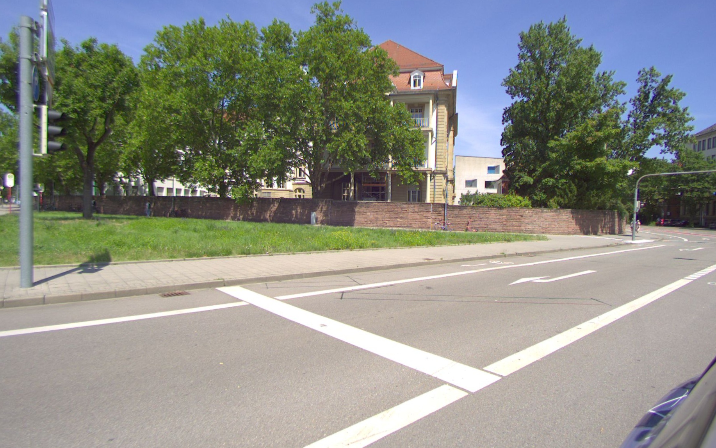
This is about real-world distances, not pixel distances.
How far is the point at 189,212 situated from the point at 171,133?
378 inches

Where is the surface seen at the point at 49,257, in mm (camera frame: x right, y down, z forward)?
(-7436, 786, 9189)

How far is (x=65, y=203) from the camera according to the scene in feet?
178

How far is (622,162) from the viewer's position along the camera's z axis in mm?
34877

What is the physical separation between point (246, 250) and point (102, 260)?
3723 millimetres

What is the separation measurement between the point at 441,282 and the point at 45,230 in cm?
1442

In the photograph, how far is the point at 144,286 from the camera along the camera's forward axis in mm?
7279

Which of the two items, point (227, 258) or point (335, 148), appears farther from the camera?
point (335, 148)

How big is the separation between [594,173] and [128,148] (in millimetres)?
43298

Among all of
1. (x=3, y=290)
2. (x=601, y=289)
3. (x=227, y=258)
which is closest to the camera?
(x=3, y=290)

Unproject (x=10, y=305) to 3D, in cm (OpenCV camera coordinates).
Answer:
(-554, 124, 607)

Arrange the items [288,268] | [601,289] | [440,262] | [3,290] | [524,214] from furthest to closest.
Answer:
[524,214] > [440,262] > [288,268] > [601,289] > [3,290]

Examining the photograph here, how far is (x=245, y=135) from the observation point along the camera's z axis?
32051mm

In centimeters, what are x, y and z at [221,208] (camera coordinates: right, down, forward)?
(-1400, -149, 3954)

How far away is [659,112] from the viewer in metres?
36.8

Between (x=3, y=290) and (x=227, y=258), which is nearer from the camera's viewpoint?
(x=3, y=290)

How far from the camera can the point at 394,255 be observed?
43.7ft

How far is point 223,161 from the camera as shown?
3669 cm

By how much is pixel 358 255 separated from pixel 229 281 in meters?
5.52

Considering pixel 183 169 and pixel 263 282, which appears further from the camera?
pixel 183 169

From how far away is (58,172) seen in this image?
49616 millimetres

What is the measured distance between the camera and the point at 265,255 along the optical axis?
12.1 metres

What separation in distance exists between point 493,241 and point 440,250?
252 inches
